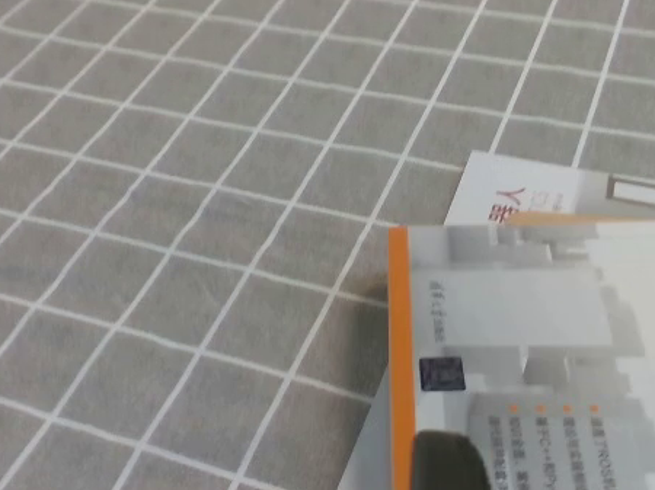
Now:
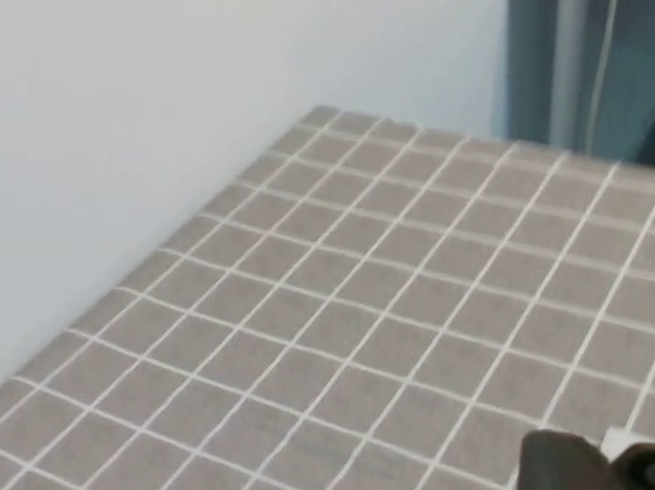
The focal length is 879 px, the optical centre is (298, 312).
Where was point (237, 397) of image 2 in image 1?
[67, 161]
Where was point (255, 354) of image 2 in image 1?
[84, 117]
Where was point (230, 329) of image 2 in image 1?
[53, 95]
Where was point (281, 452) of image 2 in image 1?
[122, 209]
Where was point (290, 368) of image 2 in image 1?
[125, 128]
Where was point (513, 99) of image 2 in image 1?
out of view
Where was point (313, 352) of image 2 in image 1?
[151, 111]
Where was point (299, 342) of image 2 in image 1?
[133, 102]
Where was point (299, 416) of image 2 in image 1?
[139, 173]
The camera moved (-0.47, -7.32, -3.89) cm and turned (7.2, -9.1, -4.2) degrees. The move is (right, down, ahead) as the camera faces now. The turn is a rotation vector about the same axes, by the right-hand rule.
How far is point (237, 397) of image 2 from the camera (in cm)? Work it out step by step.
In image 1: (67, 161)
Lens distortion: small
With the camera's turn undone = (67, 161) rotated by (-7.2, 9.1, 4.2) degrees = (221, 265)
Disparity in y = 265 - 397 = -132 px
Pixels from centre = 265 - 312 = -47 px
Depth = (focal length * move down - pixels from centre * move ahead) / disparity = (879 * (-7.32) - (-47) * (-3.89)) / (-132) = (-6434.28 - 182.83) / (-132) = -6617.11 / (-132) = 50.1 cm
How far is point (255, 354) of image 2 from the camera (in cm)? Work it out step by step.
In image 1: (84, 117)
Lens distortion: small
With the camera's turn undone = (84, 117) rotated by (-7.2, 9.1, 4.2) degrees = (240, 224)
Disparity in y = 224 - 354 = -130 px
Pixels from centre = 224 - 312 = -88 px
Depth = (focal length * move down - pixels from centre * move ahead) / disparity = (879 * (-7.32) - (-88) * (-3.89)) / (-130) = (-6434.28 - 342.32) / (-130) = -6776.6 / (-130) = 52.1 cm
